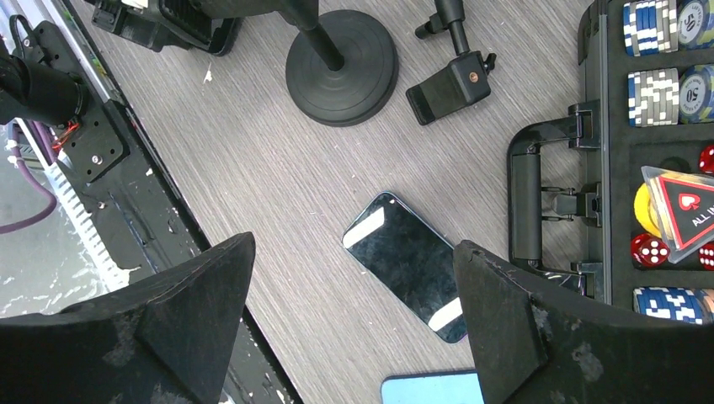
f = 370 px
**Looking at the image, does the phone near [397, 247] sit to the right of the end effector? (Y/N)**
Y

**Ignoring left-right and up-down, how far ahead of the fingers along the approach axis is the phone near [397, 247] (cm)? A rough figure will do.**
Estimated 10 centimetres.

